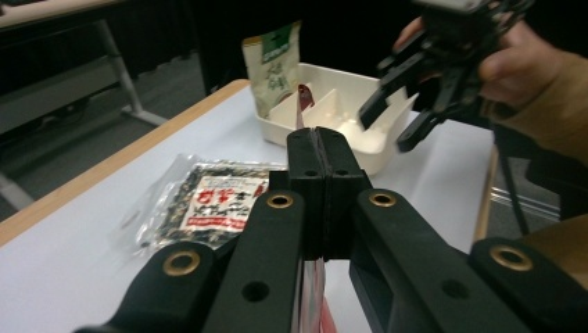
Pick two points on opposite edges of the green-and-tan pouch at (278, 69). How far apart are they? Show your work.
Physical size ≈ 11.4 cm
Edges: (270, 32), (285, 98)
Size in pixels = √((285 - 270)² + (98 - 32)²) = 68 px
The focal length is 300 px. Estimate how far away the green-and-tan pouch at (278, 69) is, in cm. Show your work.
Depth = focal length · physical size / size in pixels = 300 · 11.4 / 68 = 50.3 cm
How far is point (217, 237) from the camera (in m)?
0.356
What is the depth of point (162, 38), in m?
2.420
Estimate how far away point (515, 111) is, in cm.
32.0
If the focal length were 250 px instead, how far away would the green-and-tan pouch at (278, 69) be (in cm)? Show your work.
Depth = focal length · physical size / size in pixels = 250 · 11.4 / 68 = 41.9 cm
